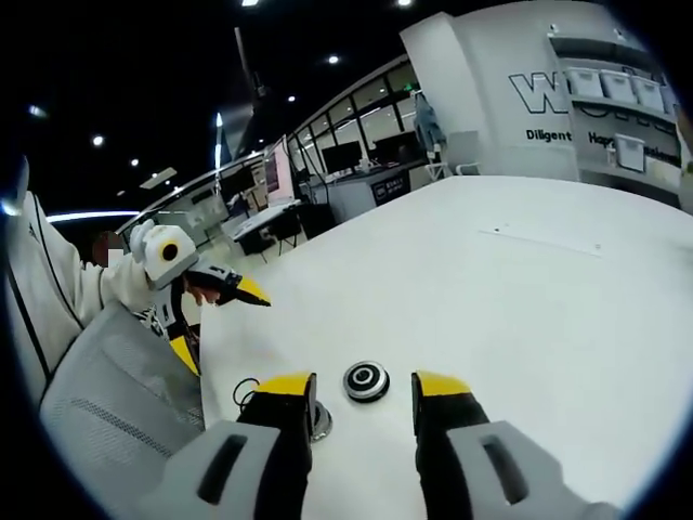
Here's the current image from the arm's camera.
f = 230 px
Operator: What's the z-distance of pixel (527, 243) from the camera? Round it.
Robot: 0.32 m
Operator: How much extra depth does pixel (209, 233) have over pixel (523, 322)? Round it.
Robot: 4.00 m
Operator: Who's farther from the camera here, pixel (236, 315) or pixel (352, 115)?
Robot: pixel (352, 115)
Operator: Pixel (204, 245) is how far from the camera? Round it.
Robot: 4.17 m
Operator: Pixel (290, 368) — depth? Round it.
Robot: 0.25 m
